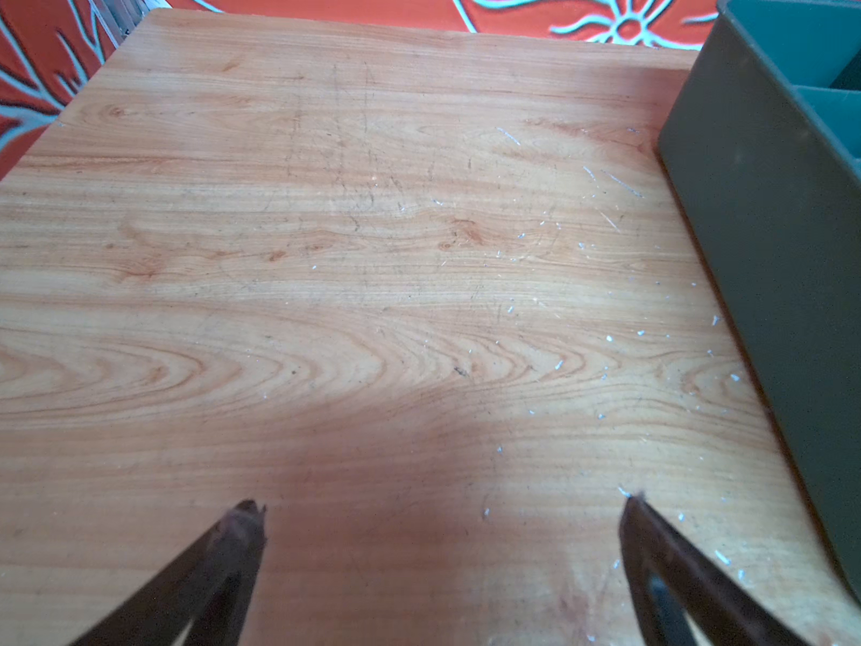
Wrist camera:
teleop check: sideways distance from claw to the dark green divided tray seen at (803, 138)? 6.2 in right
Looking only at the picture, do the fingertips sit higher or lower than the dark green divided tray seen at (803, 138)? lower
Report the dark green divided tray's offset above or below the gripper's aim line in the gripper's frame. 3.2 in up
